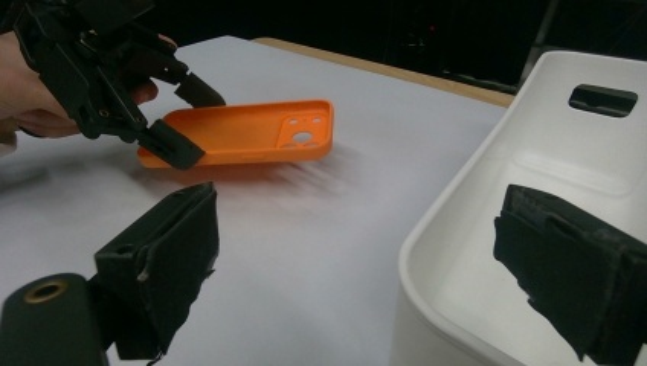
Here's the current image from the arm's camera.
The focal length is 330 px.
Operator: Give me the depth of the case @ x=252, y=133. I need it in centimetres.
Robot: roughly 28.0 centimetres
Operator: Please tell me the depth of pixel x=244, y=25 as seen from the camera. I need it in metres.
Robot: roughly 1.455 metres
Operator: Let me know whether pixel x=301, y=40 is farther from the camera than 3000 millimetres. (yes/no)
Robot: no
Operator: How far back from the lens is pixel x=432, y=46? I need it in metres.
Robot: roughly 1.788 metres
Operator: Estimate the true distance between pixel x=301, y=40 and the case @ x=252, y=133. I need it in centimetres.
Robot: roughly 145.9 centimetres
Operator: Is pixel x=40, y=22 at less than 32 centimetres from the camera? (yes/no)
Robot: yes
